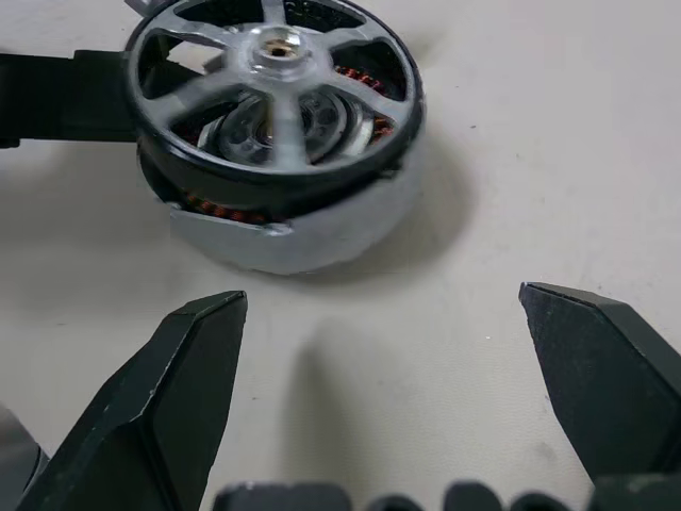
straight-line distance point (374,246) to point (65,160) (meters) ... 0.126
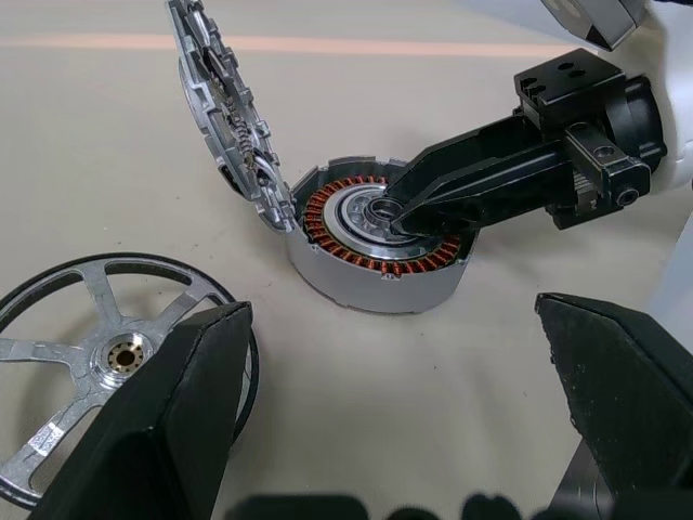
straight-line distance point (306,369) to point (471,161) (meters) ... 0.114
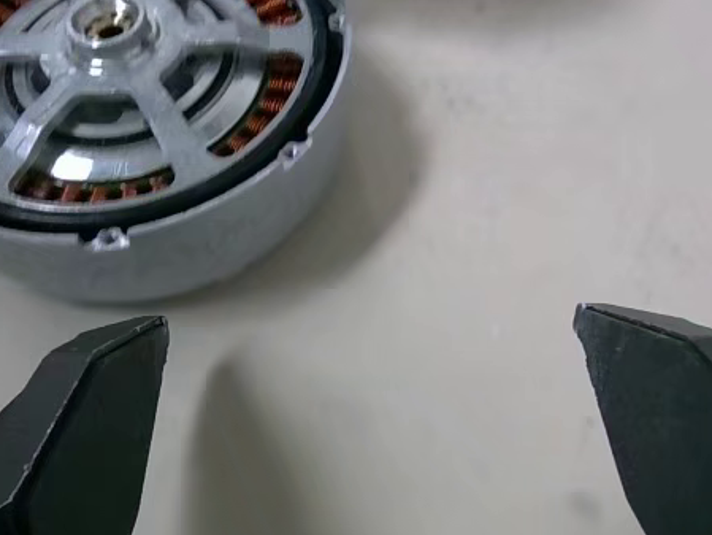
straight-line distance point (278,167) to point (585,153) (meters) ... 0.076
